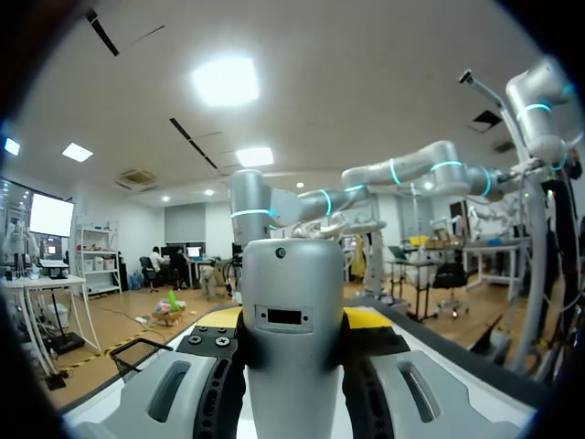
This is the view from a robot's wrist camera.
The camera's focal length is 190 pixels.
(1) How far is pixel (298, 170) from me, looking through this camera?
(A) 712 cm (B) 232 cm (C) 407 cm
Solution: C
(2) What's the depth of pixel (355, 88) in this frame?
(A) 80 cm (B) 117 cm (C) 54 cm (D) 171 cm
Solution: D
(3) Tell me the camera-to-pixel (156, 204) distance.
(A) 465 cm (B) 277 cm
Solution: A
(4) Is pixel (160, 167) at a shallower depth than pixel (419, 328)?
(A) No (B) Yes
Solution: A
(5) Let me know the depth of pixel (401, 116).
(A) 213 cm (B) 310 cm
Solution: A
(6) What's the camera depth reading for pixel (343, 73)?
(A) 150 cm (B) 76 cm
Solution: A
